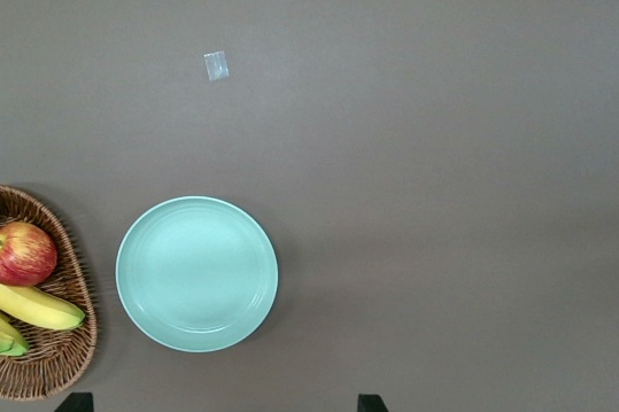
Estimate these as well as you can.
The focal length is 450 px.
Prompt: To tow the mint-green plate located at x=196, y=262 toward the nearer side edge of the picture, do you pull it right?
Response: no

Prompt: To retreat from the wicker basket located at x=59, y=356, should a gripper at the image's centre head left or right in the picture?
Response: right

